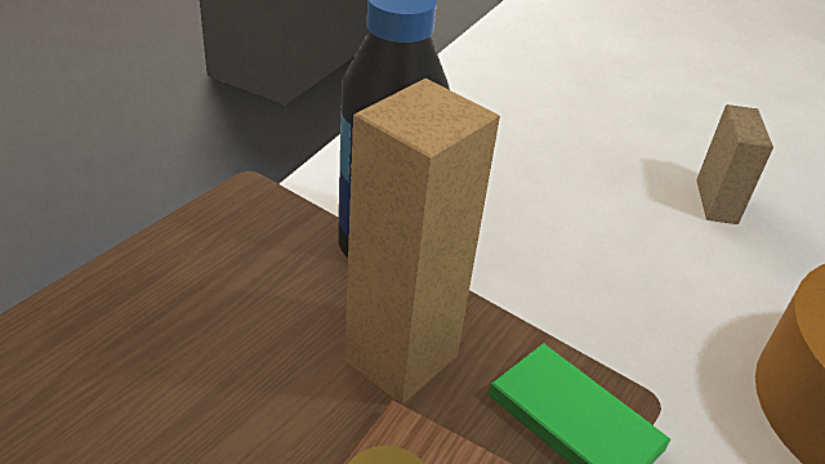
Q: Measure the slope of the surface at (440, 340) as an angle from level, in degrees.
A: 90
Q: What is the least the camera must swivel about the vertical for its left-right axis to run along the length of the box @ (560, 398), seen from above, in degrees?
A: 46
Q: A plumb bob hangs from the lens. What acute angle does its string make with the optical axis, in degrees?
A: 50
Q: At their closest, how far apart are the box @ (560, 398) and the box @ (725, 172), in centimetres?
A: 16.1
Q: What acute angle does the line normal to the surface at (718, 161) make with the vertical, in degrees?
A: 90
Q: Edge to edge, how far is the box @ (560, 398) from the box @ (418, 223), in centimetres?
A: 2.4
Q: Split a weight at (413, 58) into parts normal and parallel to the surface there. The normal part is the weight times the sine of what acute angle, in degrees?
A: 24
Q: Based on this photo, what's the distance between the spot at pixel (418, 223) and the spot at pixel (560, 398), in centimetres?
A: 11.7
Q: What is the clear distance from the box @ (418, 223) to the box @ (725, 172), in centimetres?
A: 19.3
